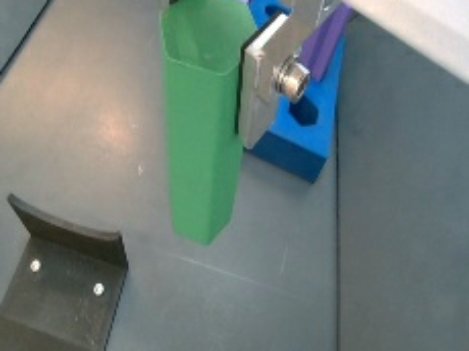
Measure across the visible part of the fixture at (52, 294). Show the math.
Actual size: about 11.8 cm
Edges: (11, 282), (114, 312)
Size in pixels = sqrt((114 - 11)^2 + (312 - 282)^2) = 107 px
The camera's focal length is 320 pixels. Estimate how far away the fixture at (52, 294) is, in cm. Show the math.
Distance from the camera = focal length * actual size / size in pixels = 320 * 11.8 / 107 = 35.3 cm
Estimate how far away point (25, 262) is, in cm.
35.9
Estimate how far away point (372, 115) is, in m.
0.450
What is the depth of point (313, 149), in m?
0.410
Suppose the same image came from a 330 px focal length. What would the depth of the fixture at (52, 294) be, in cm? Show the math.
Distance from the camera = focal length * actual size / size in pixels = 330 * 11.8 / 107 = 36.4 cm
